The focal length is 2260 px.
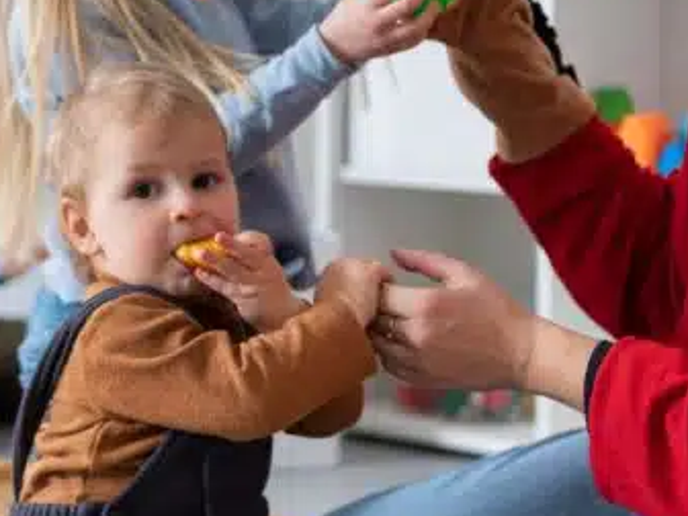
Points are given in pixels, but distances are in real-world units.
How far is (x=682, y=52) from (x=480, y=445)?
67 centimetres

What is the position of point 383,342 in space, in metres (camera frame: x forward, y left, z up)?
(1.72, -0.03, -0.06)

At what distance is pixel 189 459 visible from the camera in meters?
1.77

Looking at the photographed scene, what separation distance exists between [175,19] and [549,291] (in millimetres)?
1141

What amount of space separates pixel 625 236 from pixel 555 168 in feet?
0.26

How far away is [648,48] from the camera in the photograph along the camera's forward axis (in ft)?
11.3

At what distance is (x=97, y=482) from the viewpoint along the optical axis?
1.78 m

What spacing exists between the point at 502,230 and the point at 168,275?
194 centimetres

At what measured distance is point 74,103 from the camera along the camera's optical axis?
1.81 meters

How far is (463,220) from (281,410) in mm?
1993

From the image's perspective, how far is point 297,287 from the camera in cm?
225

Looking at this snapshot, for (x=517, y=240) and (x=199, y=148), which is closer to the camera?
(x=199, y=148)

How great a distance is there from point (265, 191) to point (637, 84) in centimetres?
131

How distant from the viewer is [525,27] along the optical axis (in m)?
1.89

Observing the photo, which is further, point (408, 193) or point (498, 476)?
point (408, 193)

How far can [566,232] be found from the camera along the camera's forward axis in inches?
74.2

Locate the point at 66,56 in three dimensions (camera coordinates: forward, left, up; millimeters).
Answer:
(2150, 266, 193)

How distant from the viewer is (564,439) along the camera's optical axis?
195 cm

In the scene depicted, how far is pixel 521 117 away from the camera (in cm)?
188

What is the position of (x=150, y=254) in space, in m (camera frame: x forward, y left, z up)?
(1.76, 0.15, 0.00)
